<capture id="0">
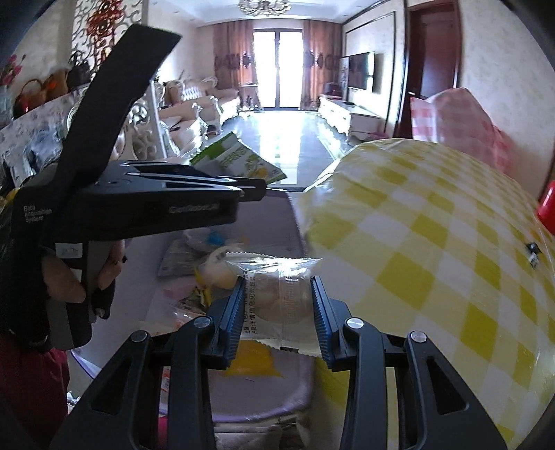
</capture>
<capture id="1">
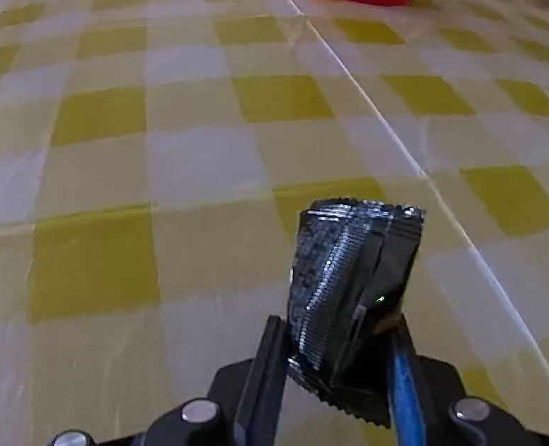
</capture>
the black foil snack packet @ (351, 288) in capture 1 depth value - 11cm
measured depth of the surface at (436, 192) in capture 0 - 34cm
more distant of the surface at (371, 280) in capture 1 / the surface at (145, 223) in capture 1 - The surface at (145, 223) in capture 1
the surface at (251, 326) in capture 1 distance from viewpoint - 16cm
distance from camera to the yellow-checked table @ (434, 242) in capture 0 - 23cm
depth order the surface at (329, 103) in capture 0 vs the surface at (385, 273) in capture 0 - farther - The surface at (329, 103) in capture 0
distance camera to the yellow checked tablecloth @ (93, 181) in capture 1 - 20cm
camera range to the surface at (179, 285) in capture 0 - 31cm
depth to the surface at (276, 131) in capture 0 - 320cm
